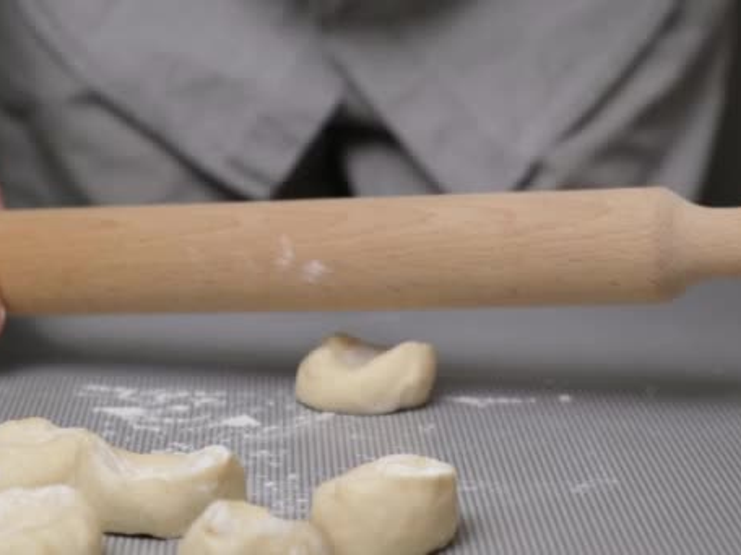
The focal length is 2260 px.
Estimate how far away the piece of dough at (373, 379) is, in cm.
98.6
